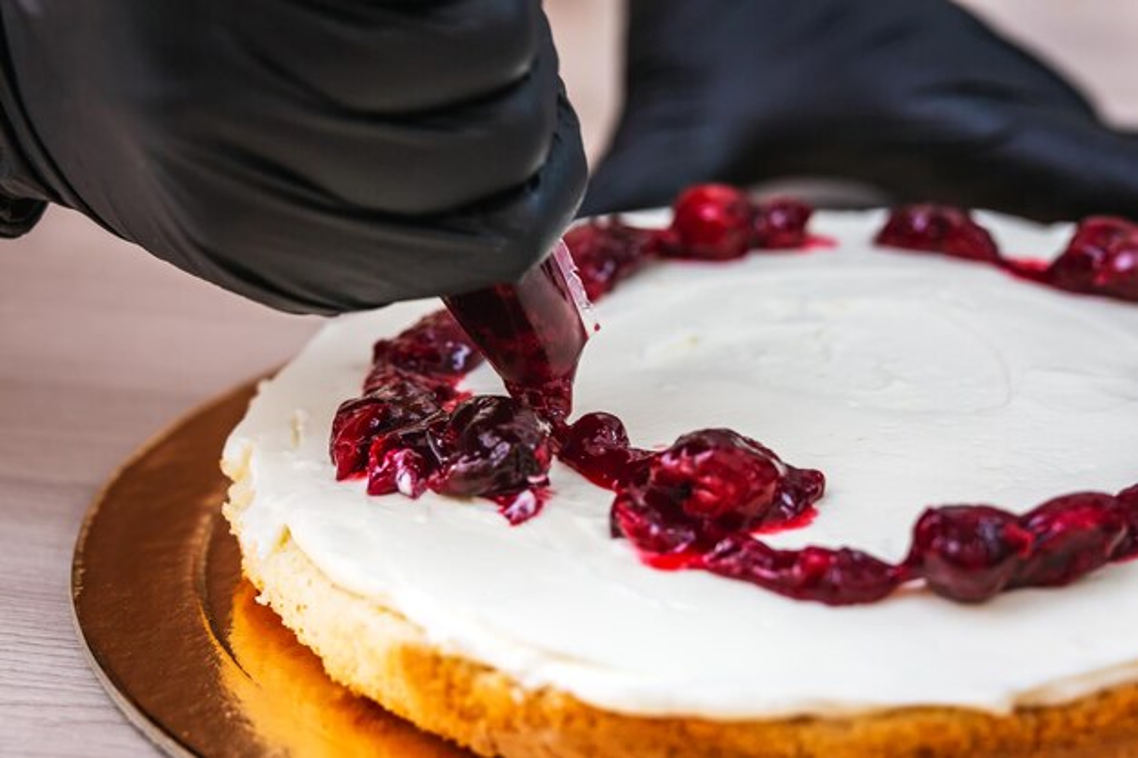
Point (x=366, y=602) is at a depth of 41 cm.
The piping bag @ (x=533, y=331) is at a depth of 44 cm.
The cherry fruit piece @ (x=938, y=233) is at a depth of 56 cm.
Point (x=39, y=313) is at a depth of 63 cm.
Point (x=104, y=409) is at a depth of 57 cm.
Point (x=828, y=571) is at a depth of 40 cm.
